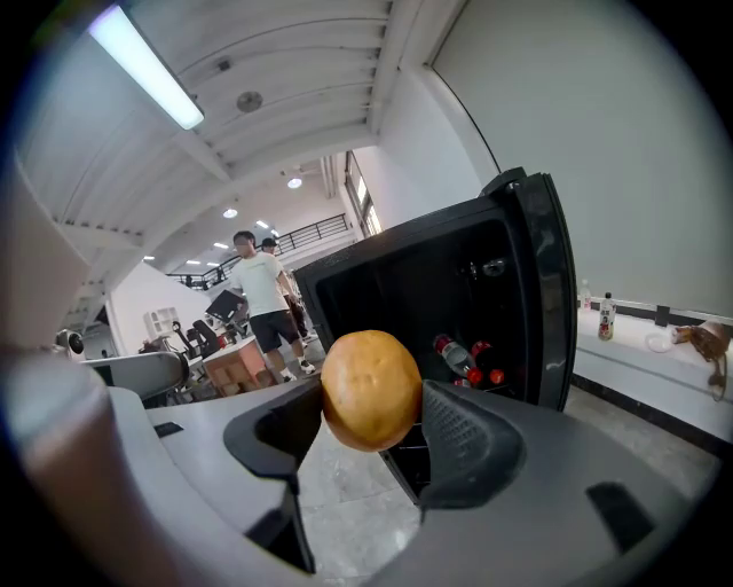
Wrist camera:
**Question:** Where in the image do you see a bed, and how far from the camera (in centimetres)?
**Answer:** I can't see the bed here.

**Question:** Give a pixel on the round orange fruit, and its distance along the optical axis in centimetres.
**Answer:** 370,389, 8.4 centimetres

